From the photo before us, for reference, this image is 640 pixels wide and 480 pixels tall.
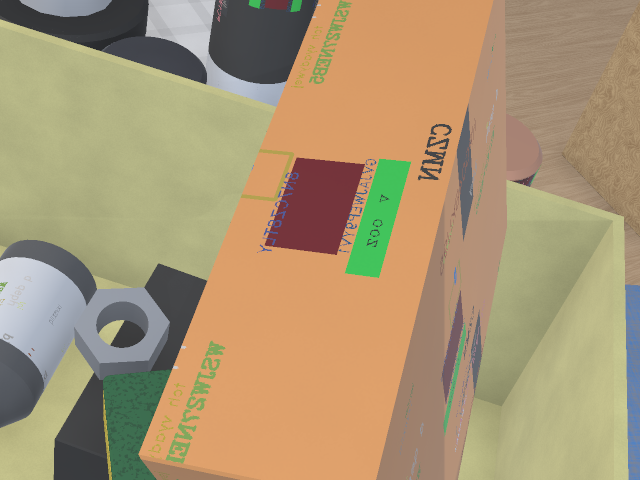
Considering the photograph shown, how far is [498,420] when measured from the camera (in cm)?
58.5

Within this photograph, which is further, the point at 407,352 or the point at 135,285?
the point at 135,285

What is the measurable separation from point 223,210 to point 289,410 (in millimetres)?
307

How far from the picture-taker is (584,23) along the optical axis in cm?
247.5

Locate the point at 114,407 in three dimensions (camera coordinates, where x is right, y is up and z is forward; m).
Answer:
(-0.088, -0.072, 0.402)

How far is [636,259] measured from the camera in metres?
1.843

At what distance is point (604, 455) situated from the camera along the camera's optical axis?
0.384 meters

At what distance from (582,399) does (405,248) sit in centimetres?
21.2

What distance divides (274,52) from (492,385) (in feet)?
0.967

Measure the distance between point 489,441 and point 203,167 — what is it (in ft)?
0.790

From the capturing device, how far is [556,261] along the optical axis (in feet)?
1.656

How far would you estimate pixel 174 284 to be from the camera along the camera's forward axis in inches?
19.65

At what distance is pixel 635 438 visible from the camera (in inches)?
23.71

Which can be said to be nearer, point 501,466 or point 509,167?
point 501,466

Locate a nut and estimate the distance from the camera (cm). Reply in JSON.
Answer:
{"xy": [131, 311], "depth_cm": 45.7}

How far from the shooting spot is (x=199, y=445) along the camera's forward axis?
236 mm

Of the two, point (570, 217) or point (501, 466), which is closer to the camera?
point (570, 217)

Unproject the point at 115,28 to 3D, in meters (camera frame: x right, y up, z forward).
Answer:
(-0.161, 0.167, 0.738)
